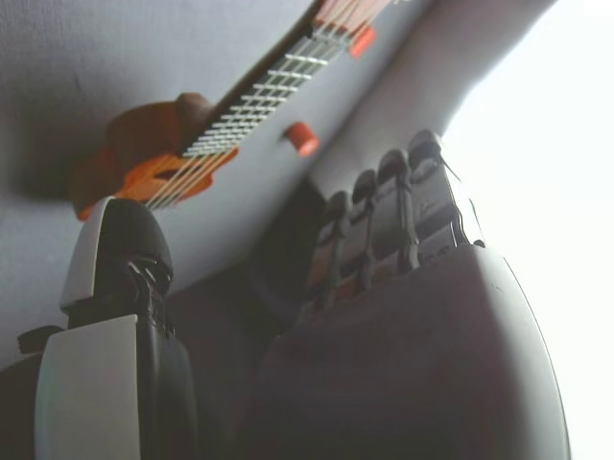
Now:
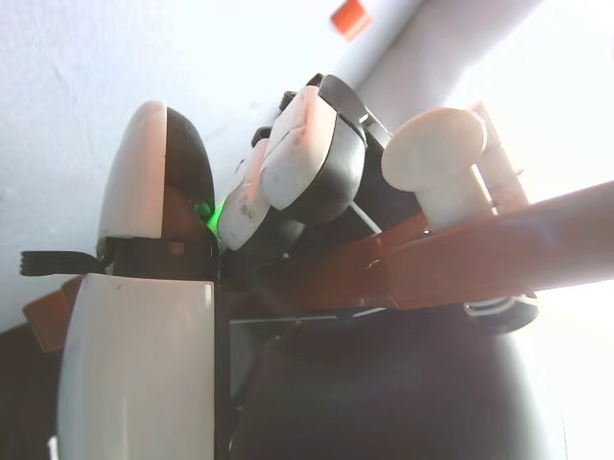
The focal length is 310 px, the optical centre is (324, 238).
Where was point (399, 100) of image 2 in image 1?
[402, 117]
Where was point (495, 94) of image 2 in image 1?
[496, 107]
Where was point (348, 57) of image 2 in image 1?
[354, 78]
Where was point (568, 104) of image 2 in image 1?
[566, 113]
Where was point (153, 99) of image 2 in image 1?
hidden
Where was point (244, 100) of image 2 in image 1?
hidden
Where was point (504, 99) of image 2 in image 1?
[505, 111]
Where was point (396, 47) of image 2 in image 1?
[397, 68]
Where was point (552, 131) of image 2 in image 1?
[553, 139]
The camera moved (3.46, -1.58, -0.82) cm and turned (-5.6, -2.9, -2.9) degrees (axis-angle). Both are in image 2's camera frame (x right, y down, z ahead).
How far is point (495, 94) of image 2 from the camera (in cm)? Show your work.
In image 1: (496, 107)
Lens distortion: small
Corrected for the turn = (496, 107) rotated by (5.6, 2.9, 2.9) degrees = (534, 75)
Parallax in x = 534 − 495 = 39 px
Pixels from centre = 534 − 324 = 210 px
Depth = (focal length × move right − pixels from centre × move ahead) ÷ parallax = (310 × 3.46 − 210 × (-0.82)) ÷ 39 = (1072.6 − (-172.2)) ÷ 39 = 1244.8 ÷ 39 = 31.9 cm
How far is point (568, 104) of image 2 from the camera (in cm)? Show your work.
In image 1: (566, 113)
Lens distortion: small
Corrected for the turn = (566, 113) rotated by (5.6, 2.9, 2.9) degrees = (612, 84)
Parallax in x = 612 − 568 = 44 px
Pixels from centre = 612 − 324 = 288 px
Depth = (focal length × move right − pixels from centre × move ahead) ÷ parallax = (310 × 3.46 − 288 × (-0.82)) ÷ 44 = (1072.6 − (-236.16)) ÷ 44 = 1308.76 ÷ 44 = 29.7 cm
